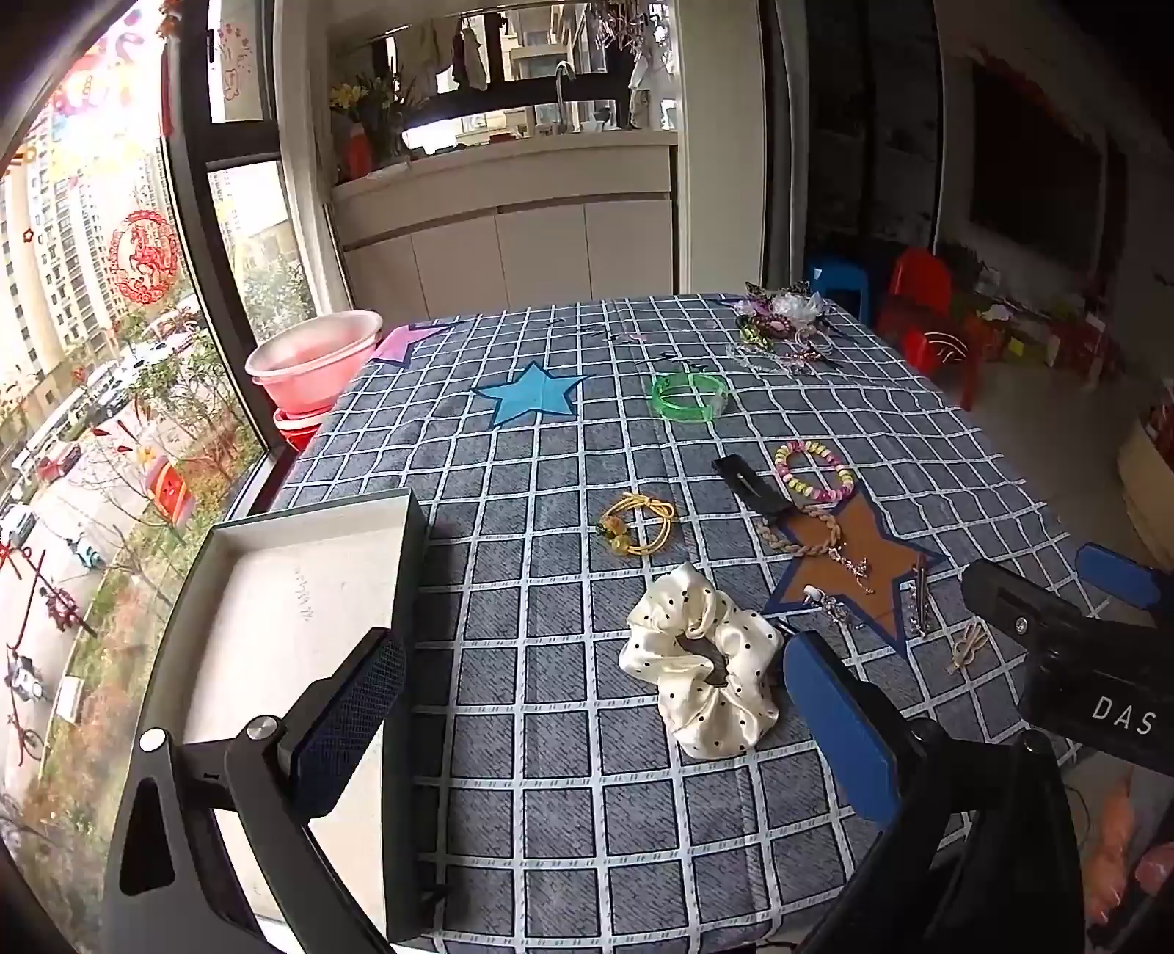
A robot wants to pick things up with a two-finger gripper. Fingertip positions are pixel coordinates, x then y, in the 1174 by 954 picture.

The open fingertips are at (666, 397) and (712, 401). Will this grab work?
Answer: No

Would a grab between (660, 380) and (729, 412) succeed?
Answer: Yes

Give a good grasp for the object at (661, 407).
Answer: [[643, 396], [735, 403]]

